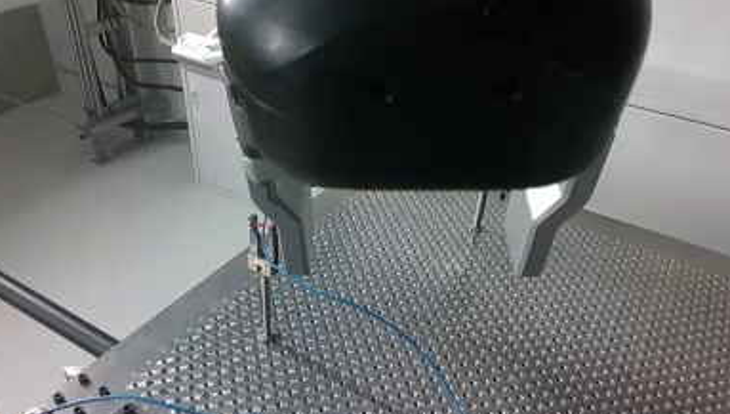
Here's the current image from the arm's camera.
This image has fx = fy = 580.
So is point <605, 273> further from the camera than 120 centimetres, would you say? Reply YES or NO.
NO

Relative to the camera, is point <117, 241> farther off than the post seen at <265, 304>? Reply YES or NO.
YES

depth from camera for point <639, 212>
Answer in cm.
Roughly 138.5 centimetres

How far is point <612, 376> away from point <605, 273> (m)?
Roughly 0.197 metres

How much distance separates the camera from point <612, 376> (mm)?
Roughly 661 millimetres

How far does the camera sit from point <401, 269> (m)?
Roughly 0.796 metres

